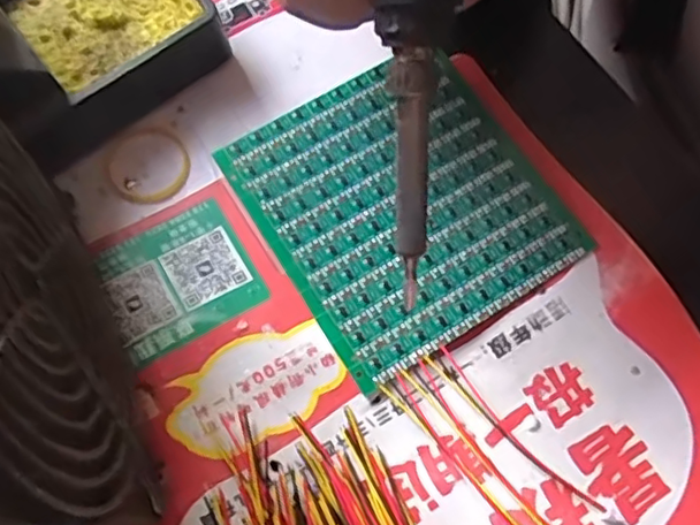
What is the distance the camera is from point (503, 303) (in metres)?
0.23

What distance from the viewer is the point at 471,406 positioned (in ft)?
0.71

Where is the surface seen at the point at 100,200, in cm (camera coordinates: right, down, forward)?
(-9.0, -2.2, 25.0)

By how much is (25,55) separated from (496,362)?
181 millimetres

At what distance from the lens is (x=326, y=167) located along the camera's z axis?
0.798 feet

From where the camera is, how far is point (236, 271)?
0.24 metres

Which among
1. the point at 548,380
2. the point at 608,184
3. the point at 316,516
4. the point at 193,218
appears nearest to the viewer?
the point at 316,516

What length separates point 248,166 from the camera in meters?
0.24

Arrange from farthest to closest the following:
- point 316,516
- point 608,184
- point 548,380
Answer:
1. point 608,184
2. point 548,380
3. point 316,516

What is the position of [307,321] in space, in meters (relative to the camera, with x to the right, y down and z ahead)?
(-0.014, 0.020, 0.227)

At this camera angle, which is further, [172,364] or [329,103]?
[329,103]

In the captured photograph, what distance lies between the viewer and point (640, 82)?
15.81 inches

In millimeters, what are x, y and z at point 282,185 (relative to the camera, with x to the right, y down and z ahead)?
(-24, -27, 240)

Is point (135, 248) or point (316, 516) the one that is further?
point (135, 248)

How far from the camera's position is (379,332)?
8.81 inches

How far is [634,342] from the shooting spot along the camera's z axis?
224 mm

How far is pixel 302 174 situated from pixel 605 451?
5.29 inches

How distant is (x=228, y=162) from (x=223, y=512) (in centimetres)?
11.6

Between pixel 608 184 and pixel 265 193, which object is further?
pixel 608 184

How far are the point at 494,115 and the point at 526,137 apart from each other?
1.4cm

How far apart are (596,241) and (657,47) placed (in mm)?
198

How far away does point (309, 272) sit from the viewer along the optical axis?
0.23 meters

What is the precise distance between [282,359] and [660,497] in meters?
0.12
